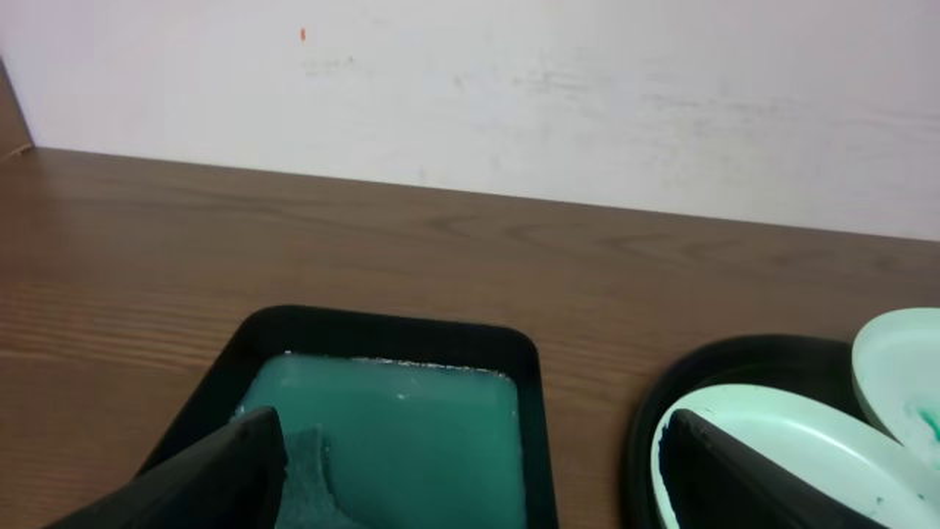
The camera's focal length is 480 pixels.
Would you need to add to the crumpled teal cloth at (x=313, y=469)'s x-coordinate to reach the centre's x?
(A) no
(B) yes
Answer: (B) yes
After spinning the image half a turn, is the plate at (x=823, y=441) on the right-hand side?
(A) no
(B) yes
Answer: (A) no
